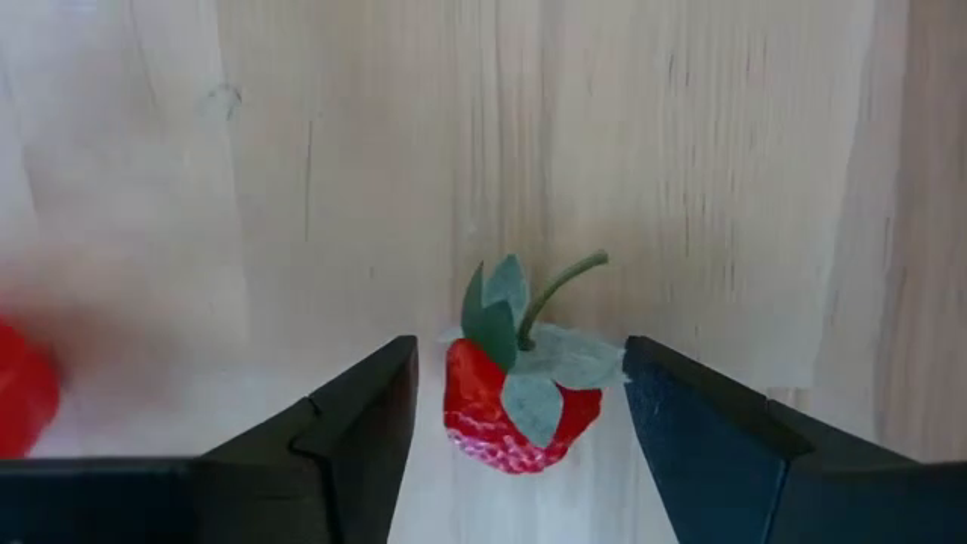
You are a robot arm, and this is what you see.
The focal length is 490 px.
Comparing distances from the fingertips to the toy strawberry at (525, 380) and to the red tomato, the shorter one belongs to the toy strawberry.
